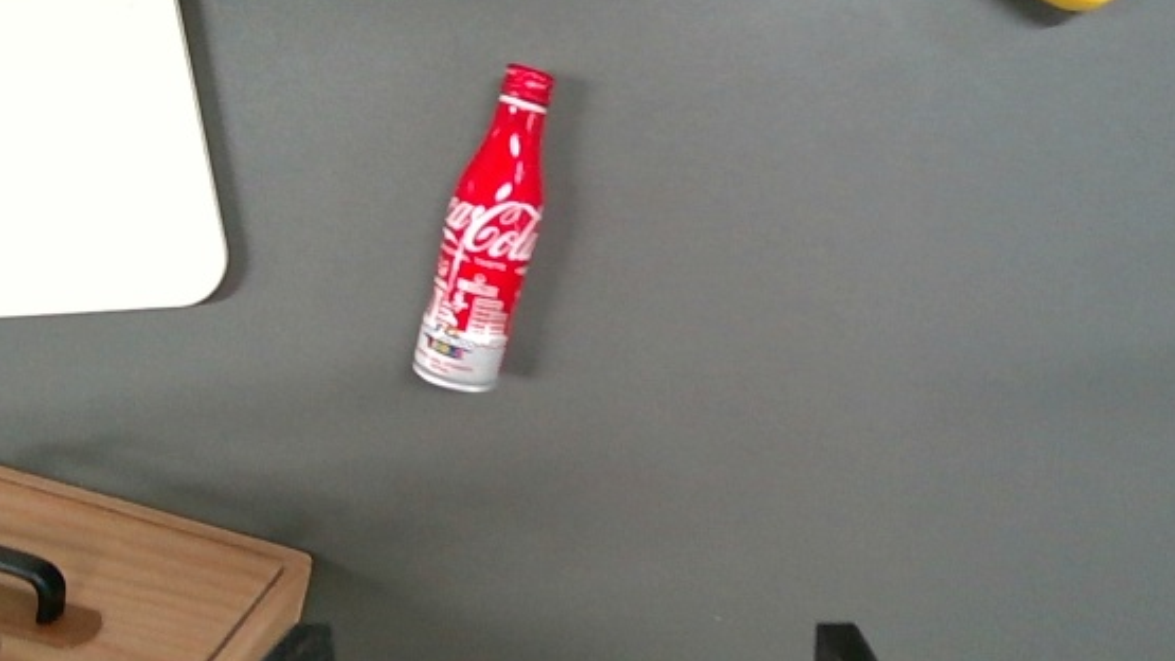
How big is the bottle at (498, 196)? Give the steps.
True size ≈ 18.5 cm
Opposite edges: (451, 388), (531, 68)
Apparent size = √((531 − 451)² + (388 − 68)²) = 330 px
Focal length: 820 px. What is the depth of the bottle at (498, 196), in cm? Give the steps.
Distance = focal length × true size ÷ apparent size = 820 × 18.5 ÷ 330 = 46.0 cm
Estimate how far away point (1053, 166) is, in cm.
49.0
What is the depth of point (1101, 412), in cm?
53.4
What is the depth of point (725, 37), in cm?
46.9
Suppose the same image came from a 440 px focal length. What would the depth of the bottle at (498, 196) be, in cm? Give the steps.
Distance = focal length × true size ÷ apparent size = 440 × 18.5 ÷ 330 = 24.7 cm
